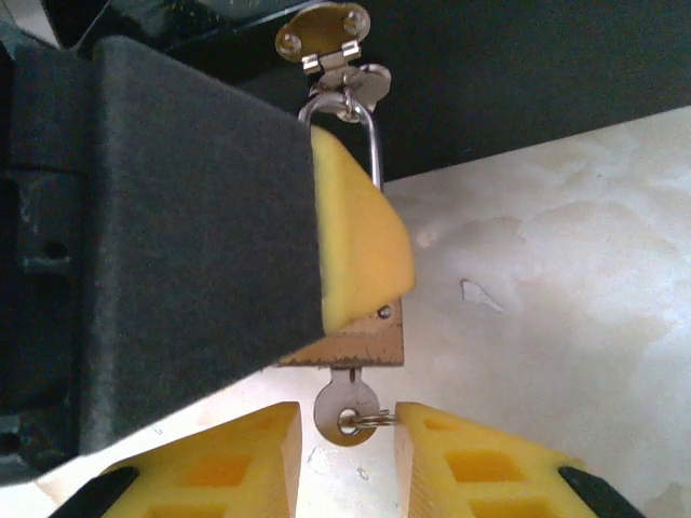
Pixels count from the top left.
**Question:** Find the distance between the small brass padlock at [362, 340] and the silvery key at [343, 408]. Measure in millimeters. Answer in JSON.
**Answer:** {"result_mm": 17}

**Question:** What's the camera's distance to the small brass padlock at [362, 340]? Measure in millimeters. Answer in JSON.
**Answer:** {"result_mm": 98}

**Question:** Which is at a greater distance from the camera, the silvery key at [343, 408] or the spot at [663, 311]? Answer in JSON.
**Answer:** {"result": "spot at [663, 311]"}

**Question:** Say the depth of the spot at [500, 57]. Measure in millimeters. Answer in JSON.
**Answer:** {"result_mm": 115}

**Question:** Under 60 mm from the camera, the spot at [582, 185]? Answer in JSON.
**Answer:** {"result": false}

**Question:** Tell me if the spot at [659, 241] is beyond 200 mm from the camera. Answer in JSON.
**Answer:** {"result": false}

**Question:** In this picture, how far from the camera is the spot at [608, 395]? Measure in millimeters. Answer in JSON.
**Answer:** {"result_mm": 124}

